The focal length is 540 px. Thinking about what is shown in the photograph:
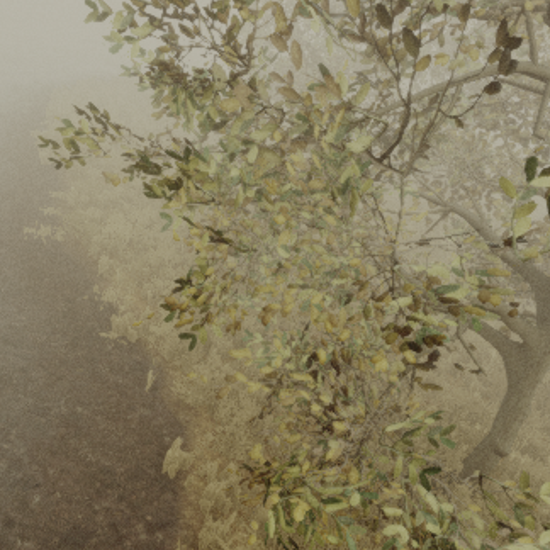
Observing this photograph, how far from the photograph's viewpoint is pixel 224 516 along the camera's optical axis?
5.78 meters

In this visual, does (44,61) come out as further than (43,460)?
Yes

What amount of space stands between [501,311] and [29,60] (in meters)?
23.1

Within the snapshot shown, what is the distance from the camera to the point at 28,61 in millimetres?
21560

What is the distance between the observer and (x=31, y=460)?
5498 millimetres

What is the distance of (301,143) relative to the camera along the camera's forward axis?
12.7 ft

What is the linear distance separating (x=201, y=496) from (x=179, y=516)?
0.36 meters

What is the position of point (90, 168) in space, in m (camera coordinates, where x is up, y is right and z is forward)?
(2.52, -4.36, 12.09)

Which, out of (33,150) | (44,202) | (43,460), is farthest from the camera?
(33,150)

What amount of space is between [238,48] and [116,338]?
5292 mm

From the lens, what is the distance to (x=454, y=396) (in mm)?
8253

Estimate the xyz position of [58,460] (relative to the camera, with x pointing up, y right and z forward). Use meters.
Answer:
(-1.95, -2.31, 5.61)

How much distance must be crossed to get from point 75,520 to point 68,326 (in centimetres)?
300

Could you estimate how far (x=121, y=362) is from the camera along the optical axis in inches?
284

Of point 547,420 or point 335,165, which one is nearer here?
point 335,165

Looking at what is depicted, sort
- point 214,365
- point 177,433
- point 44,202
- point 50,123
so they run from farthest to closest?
point 50,123 → point 44,202 → point 214,365 → point 177,433

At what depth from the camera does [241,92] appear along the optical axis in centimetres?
366

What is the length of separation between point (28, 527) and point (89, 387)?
1.94m

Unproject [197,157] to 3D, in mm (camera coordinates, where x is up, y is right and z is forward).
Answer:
(752, -499, 3341)

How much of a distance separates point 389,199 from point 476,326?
1295 cm

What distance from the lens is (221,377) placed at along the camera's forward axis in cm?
696

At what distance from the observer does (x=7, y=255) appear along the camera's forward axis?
334 inches

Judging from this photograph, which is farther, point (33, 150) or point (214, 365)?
point (33, 150)
